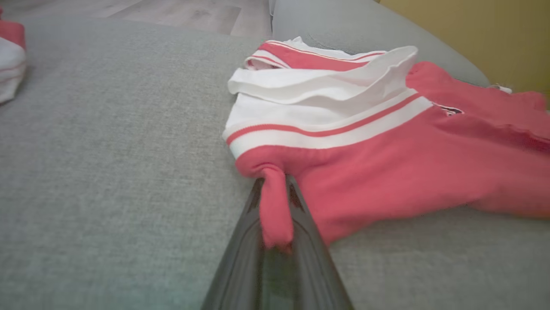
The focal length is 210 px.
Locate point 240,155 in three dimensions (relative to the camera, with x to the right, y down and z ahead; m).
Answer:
(-0.016, -0.004, 0.097)

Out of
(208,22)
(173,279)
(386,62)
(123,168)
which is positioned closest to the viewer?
(173,279)

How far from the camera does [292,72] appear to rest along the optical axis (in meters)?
0.155

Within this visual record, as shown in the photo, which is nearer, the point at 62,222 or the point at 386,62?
the point at 62,222

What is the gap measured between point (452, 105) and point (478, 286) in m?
0.174

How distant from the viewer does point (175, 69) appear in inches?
6.60

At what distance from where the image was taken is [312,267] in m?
0.060

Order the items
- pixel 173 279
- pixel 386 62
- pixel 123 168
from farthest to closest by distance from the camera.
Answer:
pixel 386 62
pixel 123 168
pixel 173 279

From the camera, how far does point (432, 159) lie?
0.387 feet

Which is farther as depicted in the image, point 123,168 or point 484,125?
point 484,125

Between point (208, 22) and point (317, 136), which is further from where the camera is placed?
point (208, 22)

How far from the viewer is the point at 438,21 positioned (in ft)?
2.588

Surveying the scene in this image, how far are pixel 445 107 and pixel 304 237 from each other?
200mm

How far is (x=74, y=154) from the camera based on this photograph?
99mm

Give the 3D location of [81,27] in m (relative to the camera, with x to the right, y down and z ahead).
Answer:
(-0.202, -0.142, 0.205)

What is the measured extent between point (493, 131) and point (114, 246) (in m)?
0.242

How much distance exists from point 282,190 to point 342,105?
81 millimetres

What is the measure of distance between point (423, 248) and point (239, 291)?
0.094m

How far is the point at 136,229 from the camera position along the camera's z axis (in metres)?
0.083

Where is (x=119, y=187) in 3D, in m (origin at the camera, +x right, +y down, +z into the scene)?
(-0.070, 0.010, 0.093)

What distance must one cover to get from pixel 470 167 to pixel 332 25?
0.517 metres

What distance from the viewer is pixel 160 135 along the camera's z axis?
11.6 centimetres

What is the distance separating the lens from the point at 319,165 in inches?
4.29
